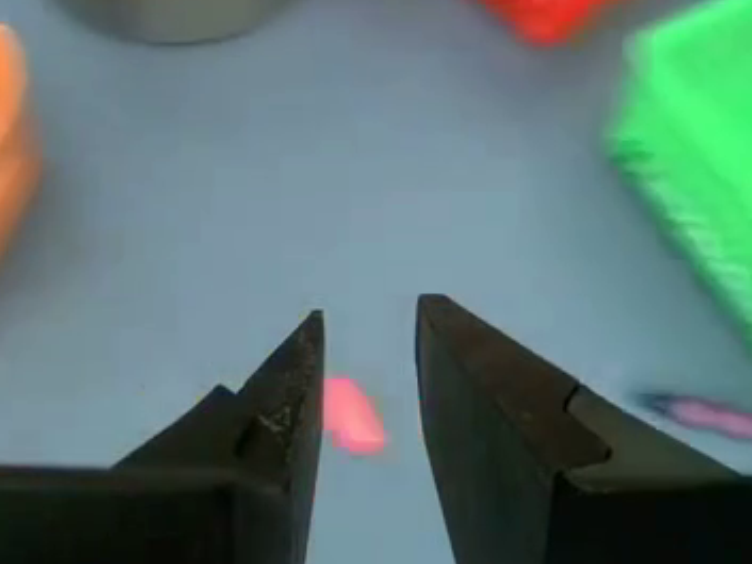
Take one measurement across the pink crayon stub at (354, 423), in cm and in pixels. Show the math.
Physical size ≈ 2.2 cm
Edge pixels: (354, 382), (354, 452)
Apparent size = 452 − 382 = 70 px
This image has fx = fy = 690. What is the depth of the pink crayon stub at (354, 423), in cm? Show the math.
Depth = focal length × physical size ÷ apparent size = 690 × 2.2 ÷ 70 = 21.7 cm
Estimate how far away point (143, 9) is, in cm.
25.4
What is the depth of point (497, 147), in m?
0.266
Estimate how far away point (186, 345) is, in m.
0.231
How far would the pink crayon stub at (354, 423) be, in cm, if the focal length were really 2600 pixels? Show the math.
Depth = focal length × physical size ÷ apparent size = 2600 × 2.2 ÷ 70 = 81.7 cm
